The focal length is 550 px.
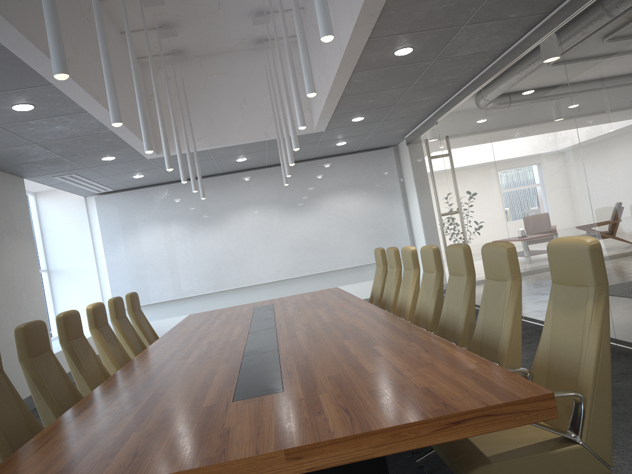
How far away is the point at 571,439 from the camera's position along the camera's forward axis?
2627 mm

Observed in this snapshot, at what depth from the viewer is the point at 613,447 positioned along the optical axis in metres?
3.49

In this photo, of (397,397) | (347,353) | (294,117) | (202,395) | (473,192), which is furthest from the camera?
(294,117)

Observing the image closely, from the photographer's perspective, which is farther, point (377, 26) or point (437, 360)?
point (377, 26)

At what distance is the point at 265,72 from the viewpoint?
911cm

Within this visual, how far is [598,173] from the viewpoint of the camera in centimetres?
532

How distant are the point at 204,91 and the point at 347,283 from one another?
5429 mm

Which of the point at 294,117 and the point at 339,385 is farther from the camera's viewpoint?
the point at 294,117

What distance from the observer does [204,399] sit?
294 centimetres

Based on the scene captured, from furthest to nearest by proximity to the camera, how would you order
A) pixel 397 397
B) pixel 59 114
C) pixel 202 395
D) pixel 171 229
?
pixel 171 229, pixel 59 114, pixel 202 395, pixel 397 397

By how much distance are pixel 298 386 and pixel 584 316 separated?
1.52 metres

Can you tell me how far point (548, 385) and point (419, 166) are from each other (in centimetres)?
826

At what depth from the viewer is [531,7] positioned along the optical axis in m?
5.31

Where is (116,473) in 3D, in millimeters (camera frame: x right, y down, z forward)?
(-742, 883, 2041)

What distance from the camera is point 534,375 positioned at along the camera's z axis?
10.4 feet

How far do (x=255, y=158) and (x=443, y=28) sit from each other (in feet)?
19.6

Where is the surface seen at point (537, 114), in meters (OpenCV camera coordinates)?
(2.53, -1.39, 6.23)

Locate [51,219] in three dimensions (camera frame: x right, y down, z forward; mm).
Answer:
(-5687, -378, 11770)

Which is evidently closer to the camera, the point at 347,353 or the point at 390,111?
the point at 347,353

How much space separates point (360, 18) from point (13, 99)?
11.1ft

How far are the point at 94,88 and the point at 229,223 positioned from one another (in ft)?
20.9

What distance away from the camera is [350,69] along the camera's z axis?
620 cm

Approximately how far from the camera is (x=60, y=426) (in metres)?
2.90
